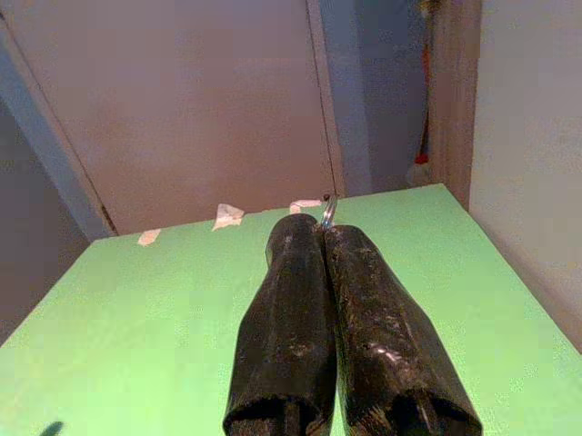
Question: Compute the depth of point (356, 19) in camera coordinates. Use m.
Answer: 1.051 m

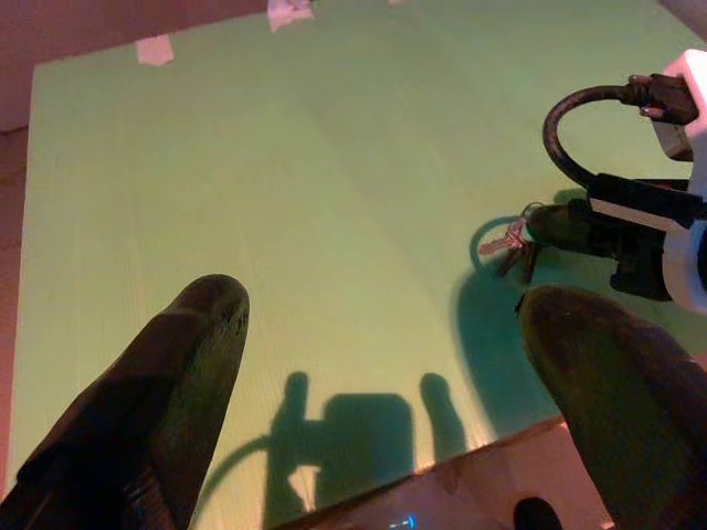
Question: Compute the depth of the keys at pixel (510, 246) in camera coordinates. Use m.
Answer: 0.303 m

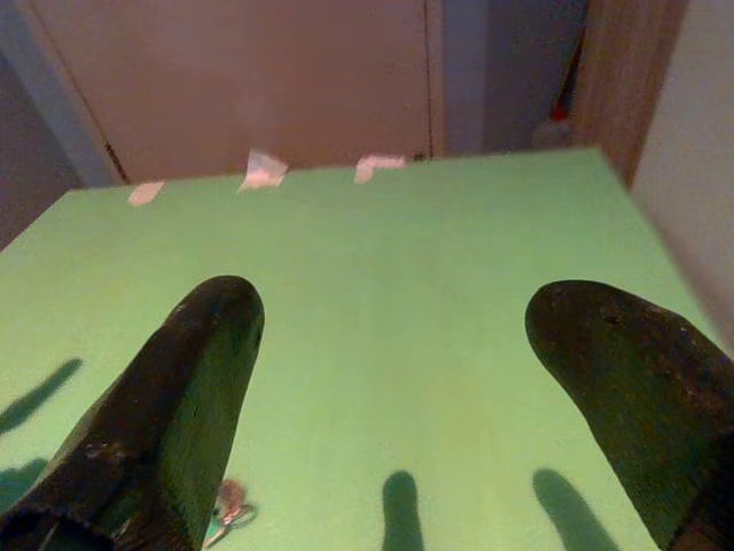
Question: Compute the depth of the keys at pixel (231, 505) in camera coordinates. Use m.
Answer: 0.227 m

